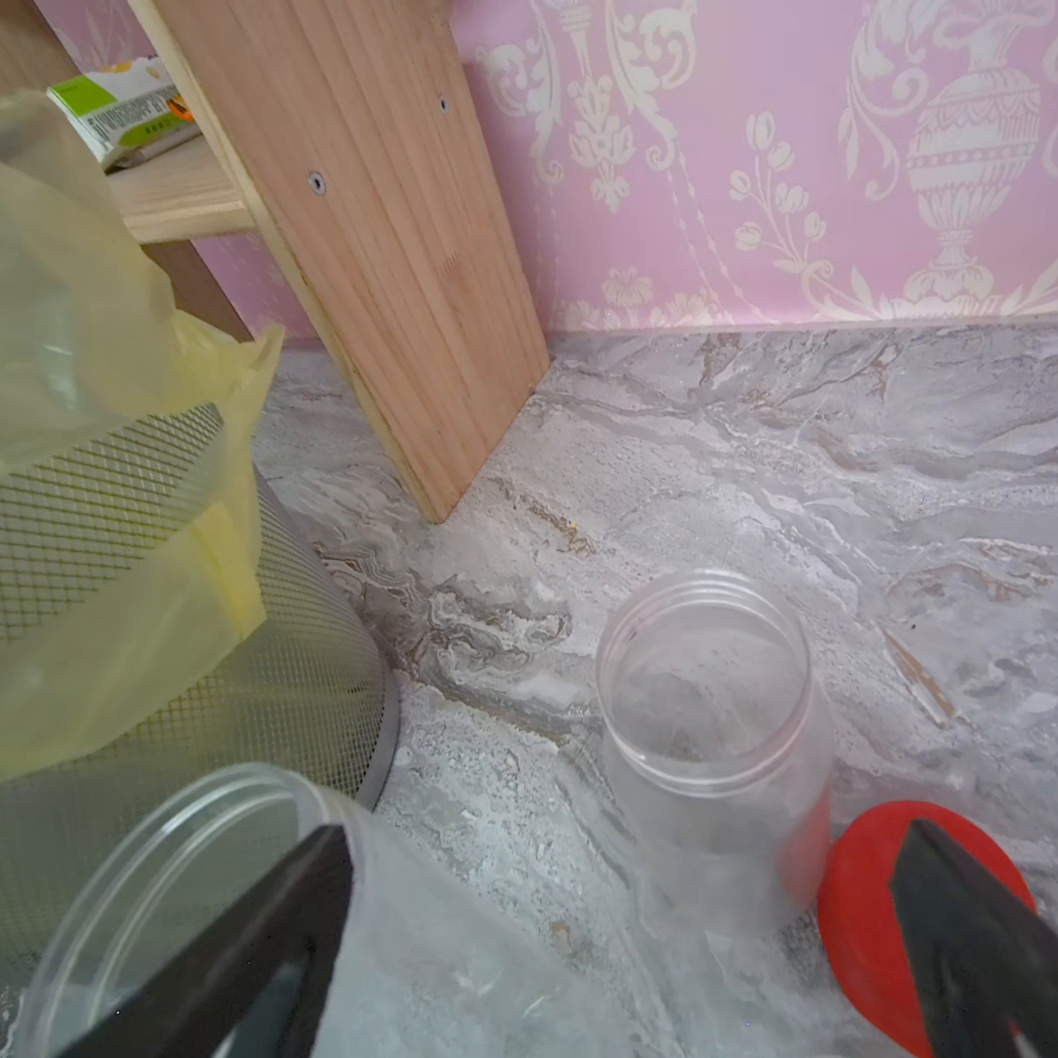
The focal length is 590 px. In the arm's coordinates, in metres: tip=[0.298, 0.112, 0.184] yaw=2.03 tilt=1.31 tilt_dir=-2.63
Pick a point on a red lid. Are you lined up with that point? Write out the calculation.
Red lid: pixel (859, 878)
Spot straight below the gripper: below the image
Error right in the image ~ 0.058 m
Error up in the image ~ 0.041 m
Image right, in the arm's axes = (cos(yaw), sin(yaw)) = (cos(2.03), sin(2.03)) = (-0.443, 0.896)
Image up, in the arm's axes = (-sin(yaw), cos(yaw)) = (-0.896, -0.443)
Move = error right * image right + error up * image up = 0.058 * (-0.443, 0.896) + 0.041 * (-0.896, -0.443) = (-0.062, 0.034) m
New position = tip + move = (0.298, 0.112) + (-0.062, 0.034) = (0.236, 0.146) m
Distance to move = sqrt((-0.062)**2 + 0.034**2) = 0.071 m
Lined up (within 0.02 m)? 0.071 >= 0.02, so no
